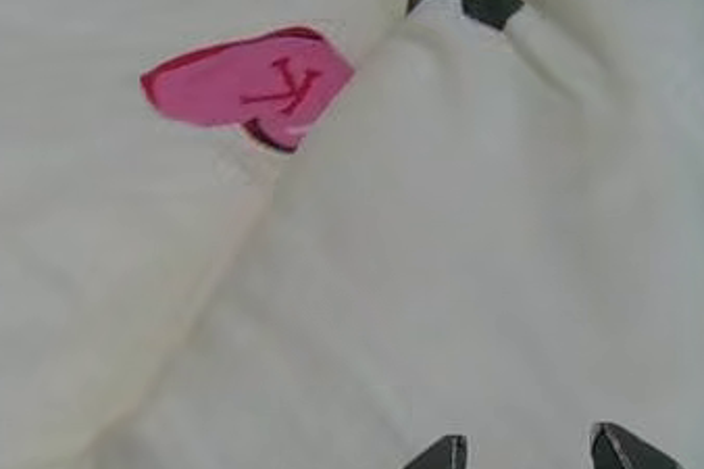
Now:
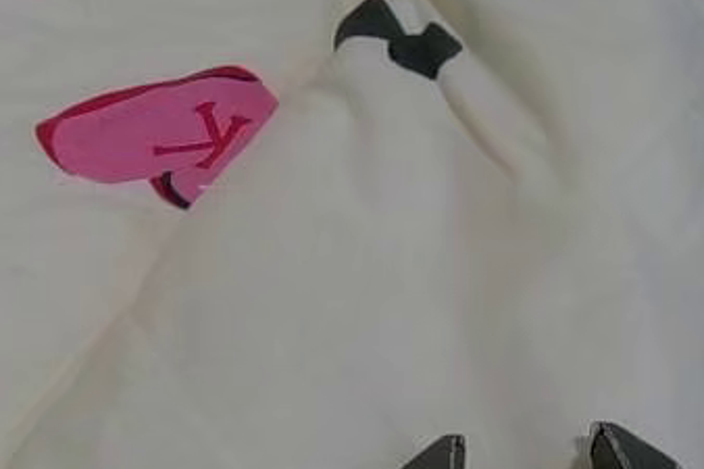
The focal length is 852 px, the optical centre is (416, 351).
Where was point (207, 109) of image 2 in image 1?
[282, 64]
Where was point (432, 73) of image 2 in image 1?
[500, 26]
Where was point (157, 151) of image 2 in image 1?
[244, 100]
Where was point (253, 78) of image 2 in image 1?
[319, 37]
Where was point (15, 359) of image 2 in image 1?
[160, 264]
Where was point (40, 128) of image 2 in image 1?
[143, 78]
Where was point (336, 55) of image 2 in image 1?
[412, 13]
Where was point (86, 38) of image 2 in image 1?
[168, 2]
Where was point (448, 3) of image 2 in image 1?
out of view
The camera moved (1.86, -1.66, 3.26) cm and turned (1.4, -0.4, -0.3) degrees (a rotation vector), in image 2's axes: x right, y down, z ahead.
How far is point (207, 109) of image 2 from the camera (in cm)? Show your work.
Same point in image 1: (282, 64)
Lens distortion: small
Without the rotation = (282, 64) rotated by (-1.4, 0.4, 0.3) degrees = (291, 87)
Parallax in x = 291 - 207 = 84 px
Pixels from centre = 291 - 416 = -125 px
Depth = (focal length × move right - pixels from centre × move ahead) / parallax = (852 × 1.86 - (-125) × 3.26) / 84 = (1584.72 - (-407.5)) / 84 = 1992.22 / 84 = 23.7 cm
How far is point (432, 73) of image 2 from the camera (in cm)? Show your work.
Same point in image 1: (500, 26)
Lens distortion: small
Without the rotation = (500, 26) rotated by (-1.4, 0.4, 0.3) degrees = (507, 50)
Parallax in x = 507 - 432 = 75 px
Pixels from centre = 507 - 416 = 91 px
Depth = (focal length × move right - pixels from centre × move ahead) / parallax = (852 × 1.86 - 91 × 3.26) / 75 = (1584.72 - 296.66) / 75 = 1288.06 / 75 = 17.2 cm
